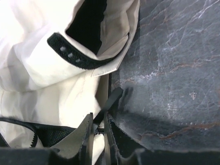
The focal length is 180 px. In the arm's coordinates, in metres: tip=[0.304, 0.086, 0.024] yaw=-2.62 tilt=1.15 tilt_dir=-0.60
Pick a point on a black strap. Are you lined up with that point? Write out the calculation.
Black strap: pixel (76, 54)
Spot straight below the gripper: (113, 116)
Offset right in the picture ≈ 0.021 m, after correcting for the viewing angle (in raw pixels, the point is left of the landing spot)
Offset up in the picture ≈ 0.040 m
Picture right, in the arm's axes = (cos(yaw), sin(yaw)) = (cos(-2.62), sin(-2.62)) = (-0.867, -0.498)
Picture up, in the arm's axes = (-sin(yaw), cos(yaw)) = (0.498, -0.867)
Move = offset right * picture right + offset up * picture up = 0.021 * (-0.867, -0.498) + 0.040 * (0.498, -0.867) = (0.002, -0.045) m
Target = tip + move = (0.304, 0.086) + (0.002, -0.045) = (0.306, 0.041) m
Distance to move = sqrt(0.002^2 + (-0.045)^2) = 0.045 m
Lined up (within 0.02 m)? 0.045 >= 0.02, so no
